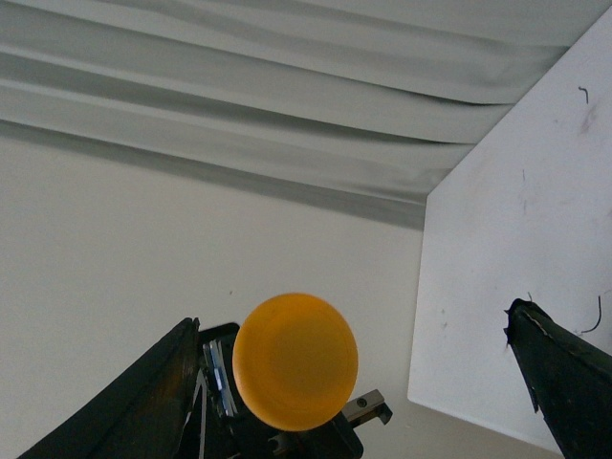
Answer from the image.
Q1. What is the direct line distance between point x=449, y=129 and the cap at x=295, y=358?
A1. ~26.5 in

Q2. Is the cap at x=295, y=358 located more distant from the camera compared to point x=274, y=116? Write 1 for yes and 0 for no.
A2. 0

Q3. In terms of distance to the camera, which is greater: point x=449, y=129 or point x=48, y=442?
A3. Point x=449, y=129

